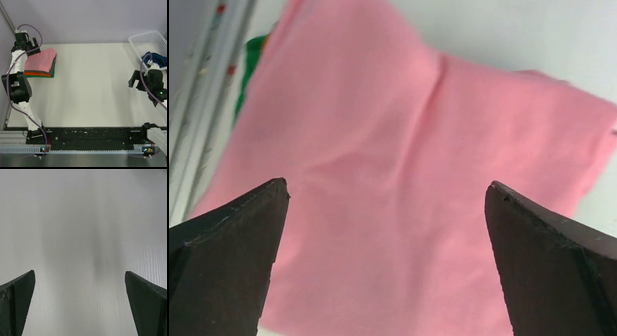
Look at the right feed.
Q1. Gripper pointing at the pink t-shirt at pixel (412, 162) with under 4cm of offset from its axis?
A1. No

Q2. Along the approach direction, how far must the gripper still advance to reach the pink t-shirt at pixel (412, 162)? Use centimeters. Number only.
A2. 5.6

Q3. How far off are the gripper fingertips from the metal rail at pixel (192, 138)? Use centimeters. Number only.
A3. 22.5

